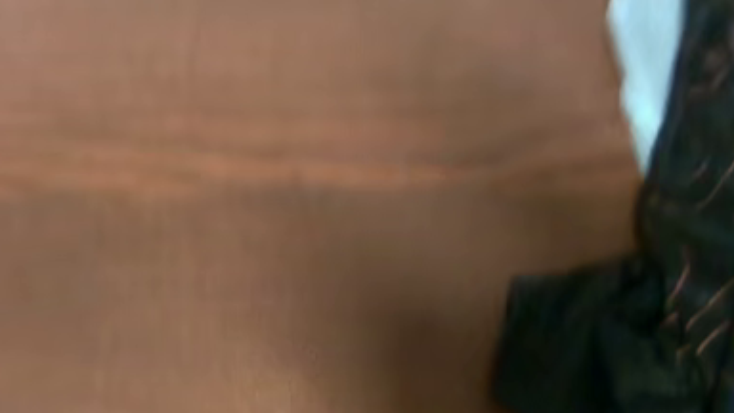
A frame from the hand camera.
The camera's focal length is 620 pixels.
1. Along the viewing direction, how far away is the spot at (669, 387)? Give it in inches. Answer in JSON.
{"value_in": 10.0}
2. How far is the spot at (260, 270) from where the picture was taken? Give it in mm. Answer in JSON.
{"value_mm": 285}
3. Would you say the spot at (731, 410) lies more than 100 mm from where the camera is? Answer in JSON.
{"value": true}
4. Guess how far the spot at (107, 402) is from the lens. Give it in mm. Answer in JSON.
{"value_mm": 255}
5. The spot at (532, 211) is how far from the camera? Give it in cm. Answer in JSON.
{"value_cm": 29.9}
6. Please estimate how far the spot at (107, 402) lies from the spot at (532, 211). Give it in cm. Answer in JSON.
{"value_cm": 21.1}
